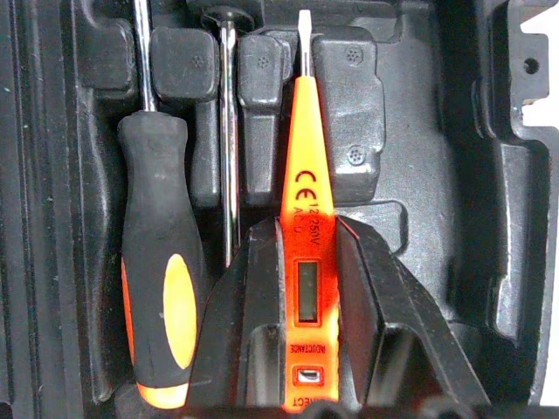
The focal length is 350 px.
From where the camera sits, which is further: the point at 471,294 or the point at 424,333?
the point at 471,294

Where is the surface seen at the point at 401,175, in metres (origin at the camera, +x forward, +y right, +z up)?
(0.115, 0.041, 0.012)

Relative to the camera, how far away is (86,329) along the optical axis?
90 mm

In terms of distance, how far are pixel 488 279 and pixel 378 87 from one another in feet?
0.231

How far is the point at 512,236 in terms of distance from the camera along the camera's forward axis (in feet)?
0.348

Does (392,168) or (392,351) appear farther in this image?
(392,168)

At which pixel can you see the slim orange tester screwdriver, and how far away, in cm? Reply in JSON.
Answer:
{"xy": [303, 227], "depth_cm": 9.6}

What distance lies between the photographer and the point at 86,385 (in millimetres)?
90

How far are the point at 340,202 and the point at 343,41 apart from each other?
4.7cm

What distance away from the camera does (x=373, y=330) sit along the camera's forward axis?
6.2 cm

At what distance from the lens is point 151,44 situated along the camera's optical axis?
93 millimetres

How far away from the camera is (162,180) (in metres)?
0.092

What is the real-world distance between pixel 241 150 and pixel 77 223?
47mm

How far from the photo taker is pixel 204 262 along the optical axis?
0.100 metres

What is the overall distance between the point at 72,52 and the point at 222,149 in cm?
4.5

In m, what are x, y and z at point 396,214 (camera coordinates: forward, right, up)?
(0.115, 0.039, -0.002)

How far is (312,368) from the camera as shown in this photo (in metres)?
0.096

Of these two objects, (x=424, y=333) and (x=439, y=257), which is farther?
(x=439, y=257)
